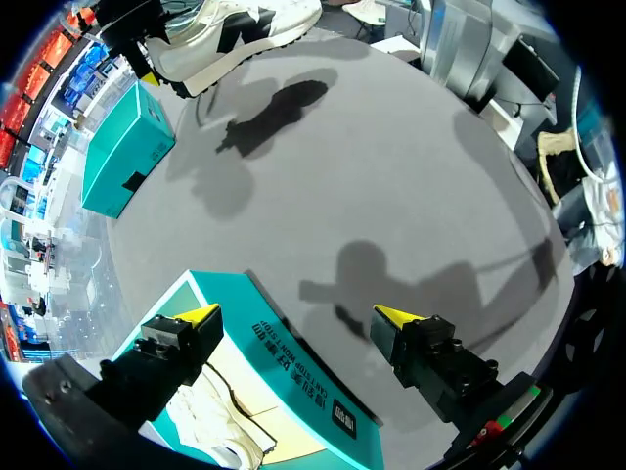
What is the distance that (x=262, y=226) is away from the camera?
333mm

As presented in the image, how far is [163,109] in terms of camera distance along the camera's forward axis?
48.4 centimetres

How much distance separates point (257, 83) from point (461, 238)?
56.2cm

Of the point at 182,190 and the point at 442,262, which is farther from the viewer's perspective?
the point at 182,190

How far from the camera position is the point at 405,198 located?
0.993ft

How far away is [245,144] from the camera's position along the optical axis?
0.374 m

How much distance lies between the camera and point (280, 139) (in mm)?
362

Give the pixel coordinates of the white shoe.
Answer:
(234,29)

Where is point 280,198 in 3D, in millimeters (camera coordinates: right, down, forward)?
(-44, -60, 337)

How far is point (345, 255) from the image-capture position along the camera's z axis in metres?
0.303

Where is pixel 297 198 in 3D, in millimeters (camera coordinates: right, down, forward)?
(-15, -59, 332)

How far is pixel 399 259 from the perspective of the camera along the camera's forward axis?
287mm

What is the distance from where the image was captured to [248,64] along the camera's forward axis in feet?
1.467

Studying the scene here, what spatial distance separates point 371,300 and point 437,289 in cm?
11.0

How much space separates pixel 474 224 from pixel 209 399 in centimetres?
53.5

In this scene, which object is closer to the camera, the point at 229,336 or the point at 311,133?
the point at 229,336

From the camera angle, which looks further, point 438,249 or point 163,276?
point 163,276

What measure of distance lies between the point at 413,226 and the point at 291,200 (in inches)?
7.83
